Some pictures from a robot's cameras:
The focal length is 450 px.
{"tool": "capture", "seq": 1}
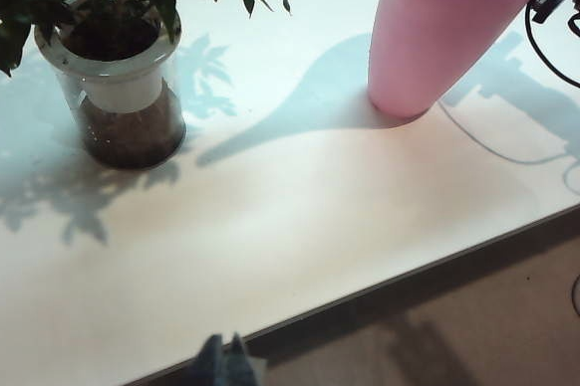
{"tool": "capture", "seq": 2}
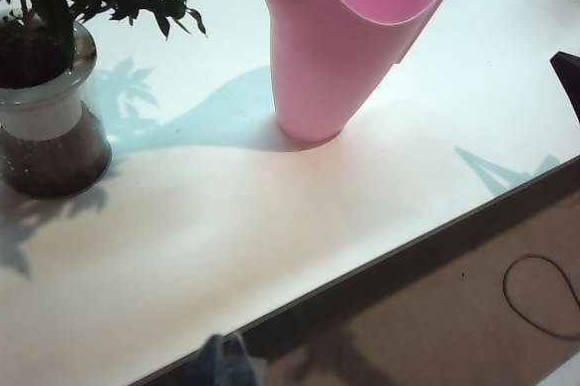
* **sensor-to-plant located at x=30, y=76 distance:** 14 inches.
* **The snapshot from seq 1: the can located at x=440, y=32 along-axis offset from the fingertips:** 13 inches.
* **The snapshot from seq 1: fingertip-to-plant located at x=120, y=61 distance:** 11 inches.
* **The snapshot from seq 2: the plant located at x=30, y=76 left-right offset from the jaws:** 7 inches left.
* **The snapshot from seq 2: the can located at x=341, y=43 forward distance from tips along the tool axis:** 12 inches.
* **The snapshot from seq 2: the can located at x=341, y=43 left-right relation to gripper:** Right.
